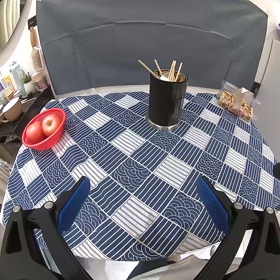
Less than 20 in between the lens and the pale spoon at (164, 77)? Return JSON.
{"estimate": true}
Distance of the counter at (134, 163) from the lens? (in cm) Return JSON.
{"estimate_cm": 33.0}
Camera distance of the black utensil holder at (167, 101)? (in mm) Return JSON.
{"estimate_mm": 334}
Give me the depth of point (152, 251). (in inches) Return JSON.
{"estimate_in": 7.5}
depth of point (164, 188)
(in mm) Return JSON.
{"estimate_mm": 285}
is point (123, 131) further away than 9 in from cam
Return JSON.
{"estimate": true}
